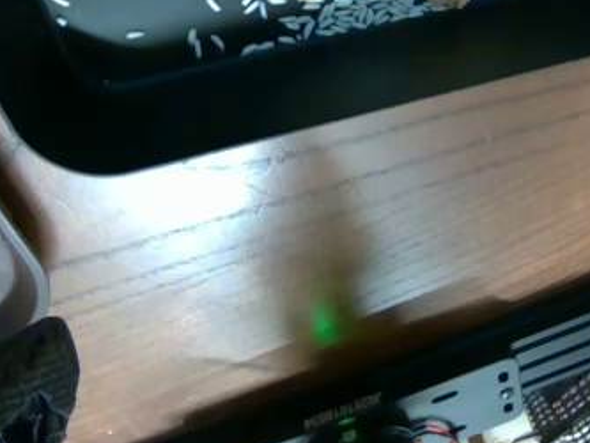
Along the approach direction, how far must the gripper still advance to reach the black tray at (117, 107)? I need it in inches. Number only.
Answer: 4.5
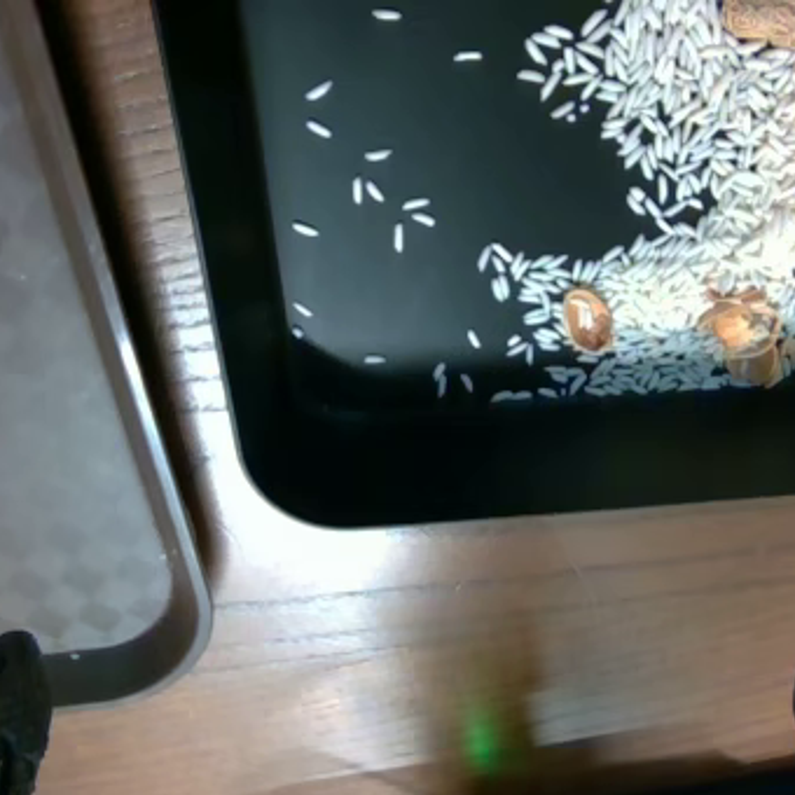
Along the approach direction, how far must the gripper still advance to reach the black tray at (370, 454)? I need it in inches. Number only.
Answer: 4.6
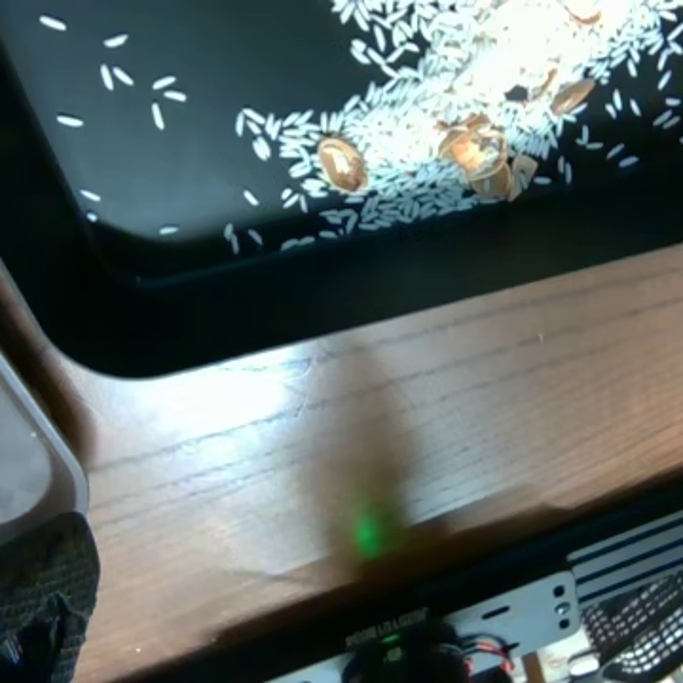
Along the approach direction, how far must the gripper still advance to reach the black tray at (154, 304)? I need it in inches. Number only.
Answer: 4.6
